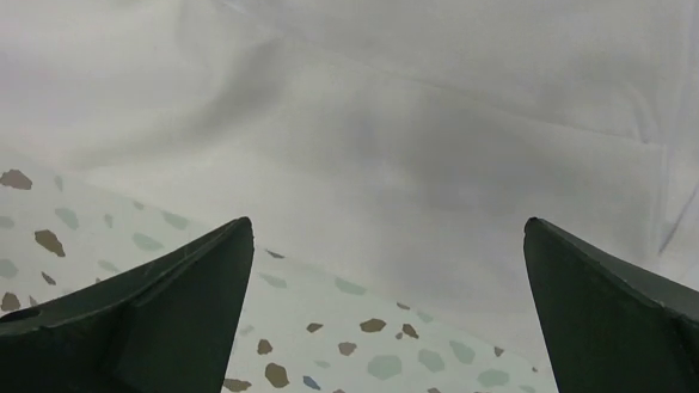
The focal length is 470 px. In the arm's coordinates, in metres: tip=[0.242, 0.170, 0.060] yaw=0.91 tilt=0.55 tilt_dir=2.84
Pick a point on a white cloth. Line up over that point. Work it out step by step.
White cloth: pixel (391, 69)
Going straight down, the gripper lands at: (415, 171)
Gap right in the picture ≈ -0.010 m
Gap up in the picture ≈ 0.043 m
Picture right, in the arm's axes = (cos(yaw), sin(yaw)) = (cos(0.91), sin(0.91)) = (0.614, 0.790)
Picture up, in the arm's axes = (-sin(yaw), cos(yaw)) = (-0.790, 0.614)
Move = gap right × picture right + gap up × picture up = -0.010 × (0.614, 0.790) + 0.043 × (-0.790, 0.614) = (-0.040, 0.019) m
New position = tip + move = (0.242, 0.170) + (-0.040, 0.019) = (0.202, 0.189) m
Distance to move = √((-0.040)² + 0.019²) = 0.044 m
Lined up already (within 0.02 m)? 0.044 ≥ 0.02, so no
